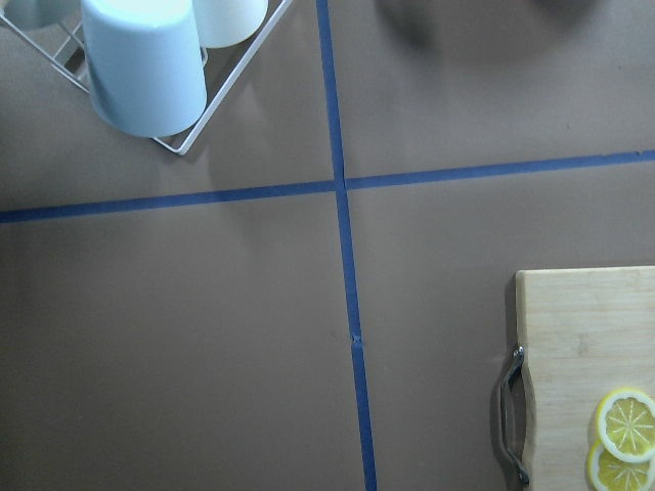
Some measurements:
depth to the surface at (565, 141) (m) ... 0.42
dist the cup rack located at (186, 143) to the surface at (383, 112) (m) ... 0.17
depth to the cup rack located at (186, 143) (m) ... 0.40
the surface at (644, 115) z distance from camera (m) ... 0.42
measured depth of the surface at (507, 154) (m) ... 0.42
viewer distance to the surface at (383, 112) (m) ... 0.42
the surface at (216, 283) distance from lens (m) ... 0.41
